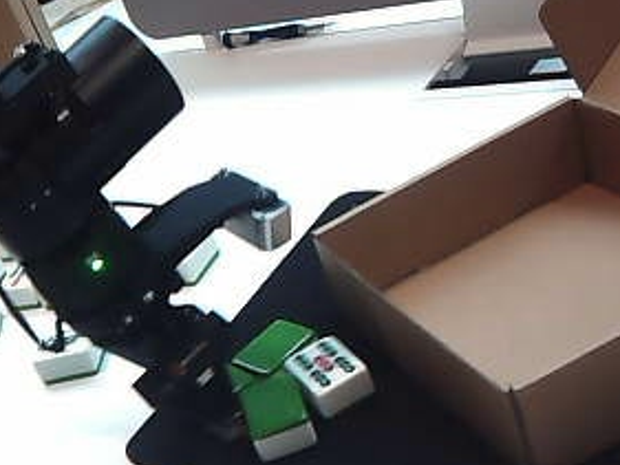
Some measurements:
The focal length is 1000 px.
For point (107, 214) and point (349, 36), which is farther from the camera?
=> Point (349, 36).
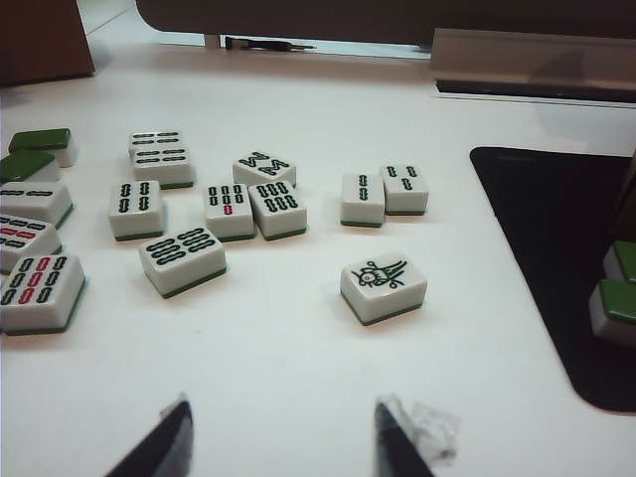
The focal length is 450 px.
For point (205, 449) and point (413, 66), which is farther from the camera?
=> Point (413, 66).
